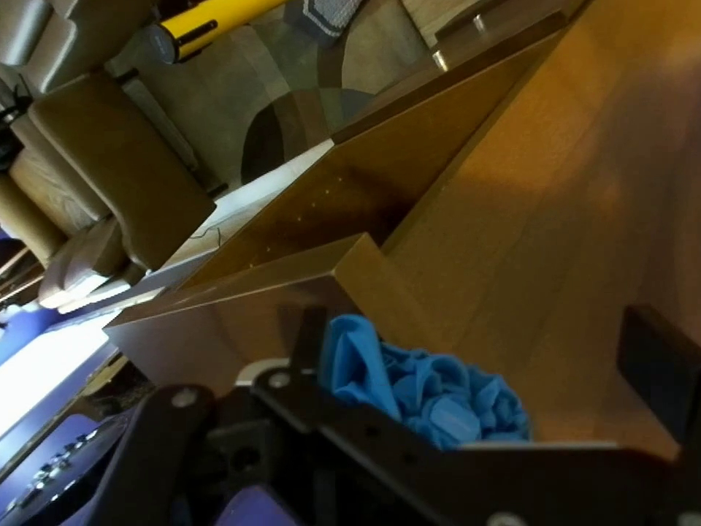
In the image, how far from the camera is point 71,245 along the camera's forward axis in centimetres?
314.7

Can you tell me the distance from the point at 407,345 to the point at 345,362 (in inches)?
1.66

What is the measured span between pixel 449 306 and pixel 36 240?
3388 mm

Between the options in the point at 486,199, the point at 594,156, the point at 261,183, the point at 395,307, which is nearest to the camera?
the point at 395,307

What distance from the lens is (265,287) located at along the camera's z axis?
0.968 feet

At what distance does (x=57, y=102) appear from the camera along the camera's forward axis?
7.510 ft

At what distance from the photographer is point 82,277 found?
2.901 m

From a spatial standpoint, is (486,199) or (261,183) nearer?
(486,199)

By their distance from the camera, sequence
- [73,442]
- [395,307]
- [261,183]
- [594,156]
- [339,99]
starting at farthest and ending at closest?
[261,183]
[339,99]
[73,442]
[594,156]
[395,307]

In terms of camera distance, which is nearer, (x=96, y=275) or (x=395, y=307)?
(x=395, y=307)

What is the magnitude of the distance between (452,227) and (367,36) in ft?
5.144

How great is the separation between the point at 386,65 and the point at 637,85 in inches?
51.69

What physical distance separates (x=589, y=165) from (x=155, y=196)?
2353 mm

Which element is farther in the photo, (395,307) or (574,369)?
(574,369)

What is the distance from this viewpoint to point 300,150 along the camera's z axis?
2.209 meters

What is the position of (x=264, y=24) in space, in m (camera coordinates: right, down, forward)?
(-0.297, -0.831, 1.888)

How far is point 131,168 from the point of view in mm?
2447

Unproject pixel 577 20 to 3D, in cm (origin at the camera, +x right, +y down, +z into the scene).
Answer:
(19.5, -20.8, 45.3)

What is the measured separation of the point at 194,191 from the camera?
260.8cm

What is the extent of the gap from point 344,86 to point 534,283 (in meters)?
1.658

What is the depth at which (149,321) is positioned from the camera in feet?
1.426

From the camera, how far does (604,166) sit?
0.448 meters

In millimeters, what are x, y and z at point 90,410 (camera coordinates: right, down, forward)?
(-734, 420, 1552)
